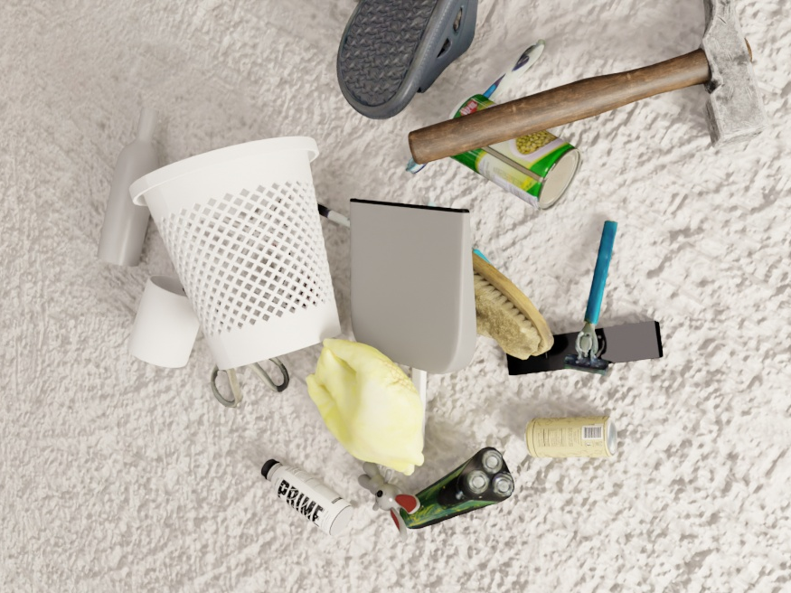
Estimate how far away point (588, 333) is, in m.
0.76
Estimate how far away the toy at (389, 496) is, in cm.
86.6
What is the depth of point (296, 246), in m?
0.94
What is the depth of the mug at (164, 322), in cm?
101.6
